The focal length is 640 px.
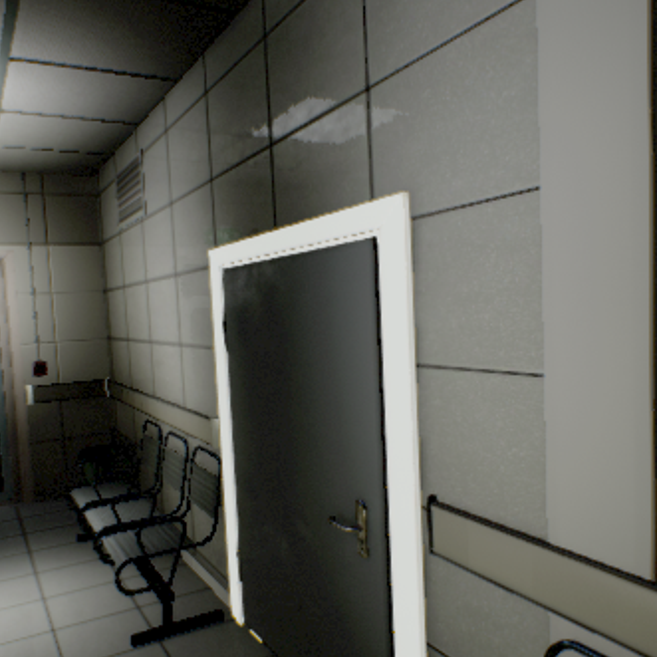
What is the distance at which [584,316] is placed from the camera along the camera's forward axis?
5.01ft

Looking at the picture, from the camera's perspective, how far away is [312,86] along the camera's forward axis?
2.65m

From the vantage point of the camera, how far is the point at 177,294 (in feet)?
14.5

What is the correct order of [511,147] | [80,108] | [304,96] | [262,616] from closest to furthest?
[511,147], [304,96], [262,616], [80,108]

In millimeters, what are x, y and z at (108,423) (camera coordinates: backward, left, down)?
(-6720, 2360, 1036)

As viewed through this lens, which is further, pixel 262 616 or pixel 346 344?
pixel 262 616

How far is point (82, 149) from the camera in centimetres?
557

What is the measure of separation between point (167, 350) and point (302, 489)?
7.40 ft

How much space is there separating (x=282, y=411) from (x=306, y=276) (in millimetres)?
686

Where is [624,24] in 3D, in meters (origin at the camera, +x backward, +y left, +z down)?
(-1.41, -0.64, -0.65)

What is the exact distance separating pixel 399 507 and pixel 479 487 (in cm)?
38

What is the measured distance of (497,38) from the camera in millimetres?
1767

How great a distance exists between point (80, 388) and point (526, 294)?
5780 millimetres

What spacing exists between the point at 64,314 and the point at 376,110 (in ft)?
16.9

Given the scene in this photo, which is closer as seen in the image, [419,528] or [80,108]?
[419,528]

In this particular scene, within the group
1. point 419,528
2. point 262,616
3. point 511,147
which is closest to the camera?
point 511,147

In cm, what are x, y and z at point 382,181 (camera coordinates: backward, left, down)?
(-226, -19, -51)

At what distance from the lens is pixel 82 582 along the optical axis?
4.34 metres

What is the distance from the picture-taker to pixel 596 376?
4.93 ft

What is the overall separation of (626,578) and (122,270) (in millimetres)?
5251

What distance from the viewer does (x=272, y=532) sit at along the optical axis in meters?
3.17

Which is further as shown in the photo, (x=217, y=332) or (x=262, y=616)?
(x=217, y=332)

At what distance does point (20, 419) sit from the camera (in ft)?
20.6
